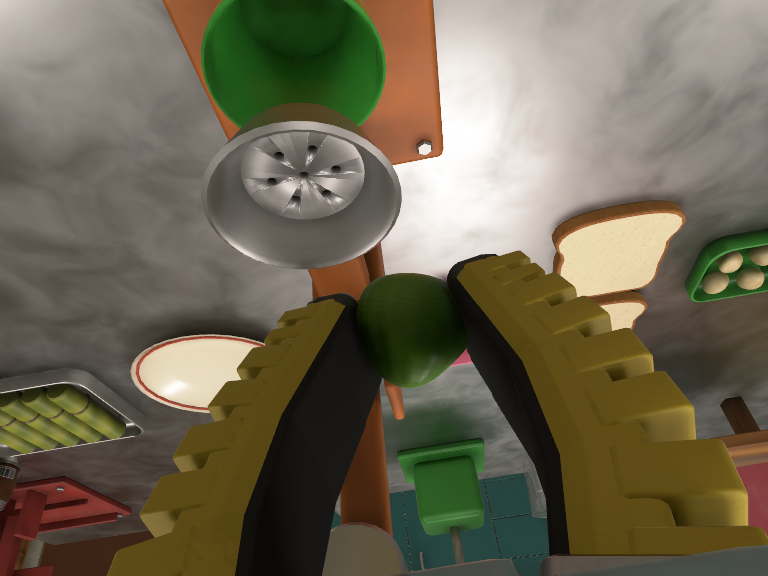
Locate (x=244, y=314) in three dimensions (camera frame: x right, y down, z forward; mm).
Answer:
(-135, 26, 505)

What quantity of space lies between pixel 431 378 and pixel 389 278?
0.089 ft

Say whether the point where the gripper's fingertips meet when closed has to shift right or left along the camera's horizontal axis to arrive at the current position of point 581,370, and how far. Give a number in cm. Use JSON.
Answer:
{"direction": "right", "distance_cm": 2.4}

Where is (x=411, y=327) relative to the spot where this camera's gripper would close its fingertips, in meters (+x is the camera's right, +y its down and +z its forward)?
(-0.001, -0.002, -0.016)

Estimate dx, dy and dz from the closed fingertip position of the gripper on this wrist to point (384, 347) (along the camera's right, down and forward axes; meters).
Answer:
(-0.008, 0.003, -0.013)

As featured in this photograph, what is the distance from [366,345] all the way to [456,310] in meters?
0.024

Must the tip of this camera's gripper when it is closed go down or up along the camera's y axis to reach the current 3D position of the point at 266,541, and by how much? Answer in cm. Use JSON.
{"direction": "down", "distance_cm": 2.8}

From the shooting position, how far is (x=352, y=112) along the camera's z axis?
0.259 metres

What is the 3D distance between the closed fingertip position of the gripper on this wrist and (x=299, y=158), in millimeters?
82

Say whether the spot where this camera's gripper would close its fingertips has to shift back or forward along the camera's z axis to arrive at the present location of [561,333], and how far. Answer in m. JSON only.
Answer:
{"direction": "back", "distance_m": 0.046}

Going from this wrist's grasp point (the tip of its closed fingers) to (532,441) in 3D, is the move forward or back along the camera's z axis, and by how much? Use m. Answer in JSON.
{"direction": "back", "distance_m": 0.052}

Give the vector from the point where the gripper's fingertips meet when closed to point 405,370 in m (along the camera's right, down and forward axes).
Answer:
(-0.003, 0.009, -0.013)

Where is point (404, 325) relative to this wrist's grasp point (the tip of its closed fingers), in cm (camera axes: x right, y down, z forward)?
(-0.3, -0.3, -1.5)

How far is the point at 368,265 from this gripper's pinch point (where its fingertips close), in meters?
0.122

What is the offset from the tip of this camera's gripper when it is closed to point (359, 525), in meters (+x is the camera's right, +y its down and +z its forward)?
(-0.015, 0.062, 0.021)

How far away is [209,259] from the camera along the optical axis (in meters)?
0.439

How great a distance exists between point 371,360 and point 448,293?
2.6 cm

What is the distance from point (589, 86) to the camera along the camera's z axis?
34.6 centimetres

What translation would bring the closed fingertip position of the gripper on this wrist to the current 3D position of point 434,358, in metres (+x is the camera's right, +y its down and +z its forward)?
(0.004, 0.006, -0.014)

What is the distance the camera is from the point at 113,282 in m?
0.449
